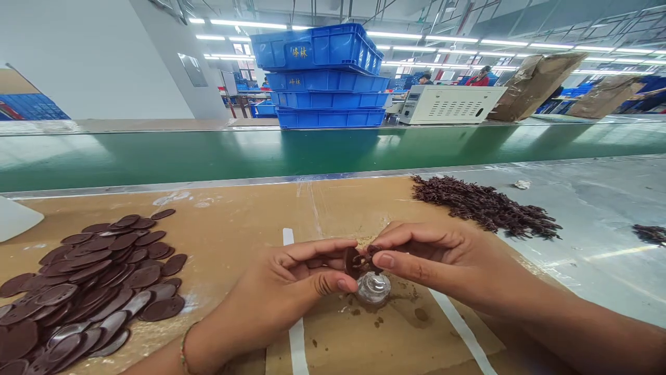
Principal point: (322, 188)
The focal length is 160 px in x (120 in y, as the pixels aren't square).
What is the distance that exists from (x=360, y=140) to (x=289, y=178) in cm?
74.4

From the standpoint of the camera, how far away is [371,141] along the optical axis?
1052 mm

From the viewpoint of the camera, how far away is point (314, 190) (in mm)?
372

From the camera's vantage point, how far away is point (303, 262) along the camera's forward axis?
0.536 feet

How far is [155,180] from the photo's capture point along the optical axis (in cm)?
128.5

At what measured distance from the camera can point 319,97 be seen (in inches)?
30.02

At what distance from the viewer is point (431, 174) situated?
0.462 meters

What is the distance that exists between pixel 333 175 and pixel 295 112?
0.626 metres

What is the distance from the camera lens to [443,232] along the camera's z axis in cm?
12.5

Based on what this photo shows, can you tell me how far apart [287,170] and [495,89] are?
1.416m

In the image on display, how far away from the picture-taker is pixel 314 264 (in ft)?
0.552

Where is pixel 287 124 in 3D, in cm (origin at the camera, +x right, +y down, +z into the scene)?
(-18.7, -45.4, 86.8)

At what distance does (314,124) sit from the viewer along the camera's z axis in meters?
0.889

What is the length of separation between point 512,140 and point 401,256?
7.483ft

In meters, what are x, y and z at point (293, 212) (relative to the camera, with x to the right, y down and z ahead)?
(-0.056, 0.060, 0.310)

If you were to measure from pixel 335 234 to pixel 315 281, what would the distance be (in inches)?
5.50

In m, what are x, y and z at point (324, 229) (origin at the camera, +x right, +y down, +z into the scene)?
(0.004, 0.092, 0.275)
